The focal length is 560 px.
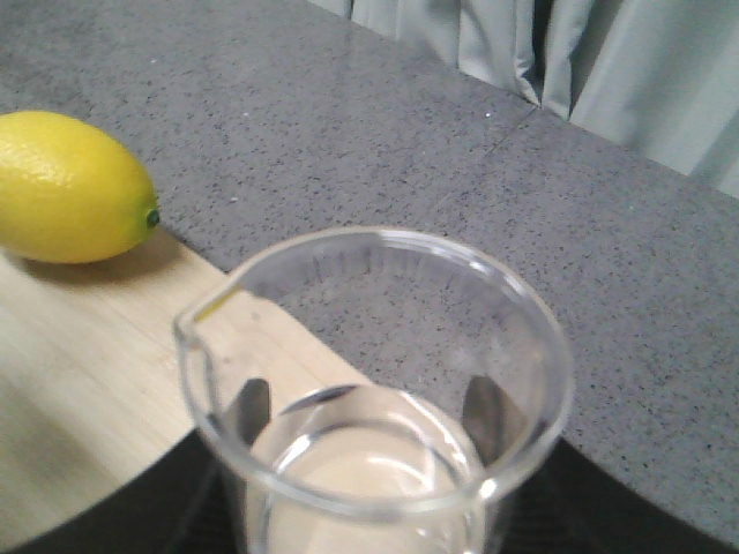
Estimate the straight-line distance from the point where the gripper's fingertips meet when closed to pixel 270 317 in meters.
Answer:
0.03

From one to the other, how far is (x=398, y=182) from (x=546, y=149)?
0.14 metres

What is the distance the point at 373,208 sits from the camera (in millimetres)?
360

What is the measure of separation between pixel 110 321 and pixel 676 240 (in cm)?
35.5

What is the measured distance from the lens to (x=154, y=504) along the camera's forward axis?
7.1cm

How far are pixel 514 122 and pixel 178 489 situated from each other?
44.0cm

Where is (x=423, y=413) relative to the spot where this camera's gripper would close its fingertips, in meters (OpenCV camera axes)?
(0.008, -0.007, -0.021)

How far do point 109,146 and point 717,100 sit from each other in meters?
0.42

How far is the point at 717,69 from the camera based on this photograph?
0.42m

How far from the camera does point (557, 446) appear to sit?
0.285ft

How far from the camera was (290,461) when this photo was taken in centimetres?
8.9

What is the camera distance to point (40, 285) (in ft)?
0.83

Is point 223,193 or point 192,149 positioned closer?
point 223,193

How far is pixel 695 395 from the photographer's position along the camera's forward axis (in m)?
0.30

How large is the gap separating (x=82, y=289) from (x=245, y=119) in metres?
0.19

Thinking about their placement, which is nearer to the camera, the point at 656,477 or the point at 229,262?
the point at 656,477

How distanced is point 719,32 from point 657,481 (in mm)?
324

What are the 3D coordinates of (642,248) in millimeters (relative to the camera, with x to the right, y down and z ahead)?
(179, -11, 379)

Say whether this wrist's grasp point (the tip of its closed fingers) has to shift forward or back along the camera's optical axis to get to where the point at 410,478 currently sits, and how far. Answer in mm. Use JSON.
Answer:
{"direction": "back", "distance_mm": 31}

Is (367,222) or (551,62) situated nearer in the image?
(367,222)

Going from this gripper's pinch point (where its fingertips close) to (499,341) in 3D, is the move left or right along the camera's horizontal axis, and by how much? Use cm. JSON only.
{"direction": "right", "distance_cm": 2.3}

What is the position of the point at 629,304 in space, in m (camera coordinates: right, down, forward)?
(0.153, 0.023, 0.339)

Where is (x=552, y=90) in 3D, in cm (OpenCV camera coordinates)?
(14.9, -14.5, 47.3)

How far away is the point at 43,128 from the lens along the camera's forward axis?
232 mm

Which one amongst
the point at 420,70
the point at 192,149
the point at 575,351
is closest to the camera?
the point at 575,351

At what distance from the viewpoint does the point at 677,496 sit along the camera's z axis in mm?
258

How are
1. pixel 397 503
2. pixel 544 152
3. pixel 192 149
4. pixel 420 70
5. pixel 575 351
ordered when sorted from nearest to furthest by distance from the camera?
pixel 397 503 → pixel 575 351 → pixel 192 149 → pixel 544 152 → pixel 420 70
